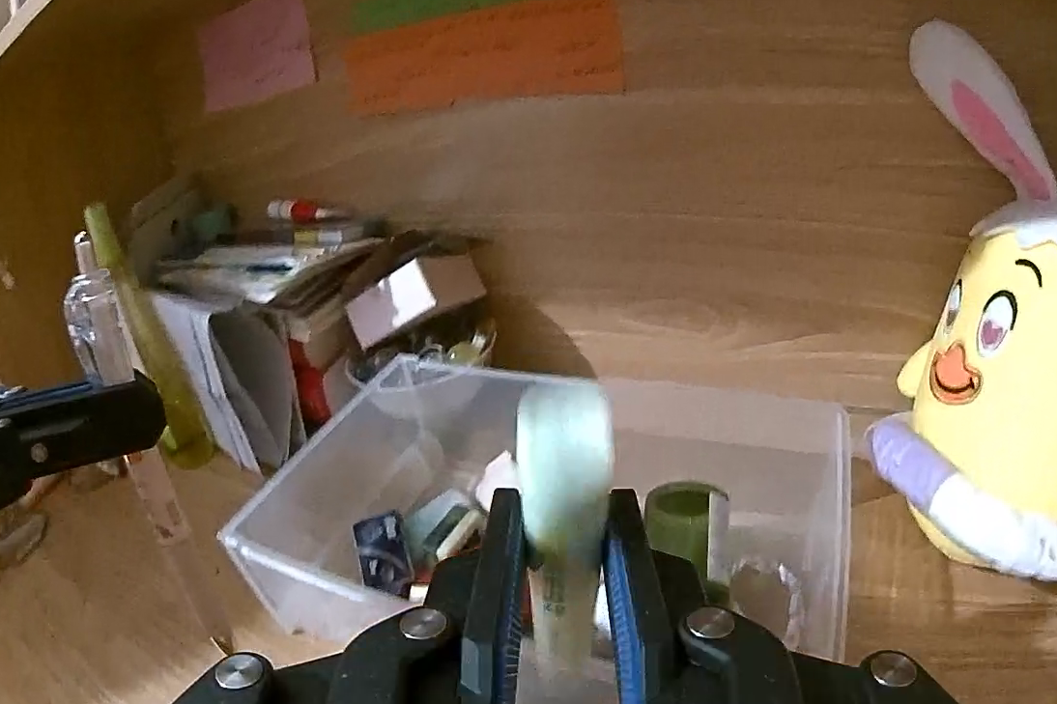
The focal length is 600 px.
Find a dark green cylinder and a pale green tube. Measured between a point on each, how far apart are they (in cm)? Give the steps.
Dark green cylinder: at (689, 514), depth ≈ 26.0 cm
Pale green tube: at (563, 485), depth ≈ 10.0 cm
Offset in the image plane ≈ 7.6 cm
Depth offset = 26.0 - 10.0 = 16.0 cm
Total distance = √(offset in the image plane² + depth offset²) = √(7.6² + 16.0²) = 17.7 cm
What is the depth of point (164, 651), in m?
0.26
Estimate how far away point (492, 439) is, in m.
0.36
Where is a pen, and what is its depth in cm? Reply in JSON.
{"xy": [95, 321], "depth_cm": 12.4}
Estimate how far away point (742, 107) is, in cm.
31.1
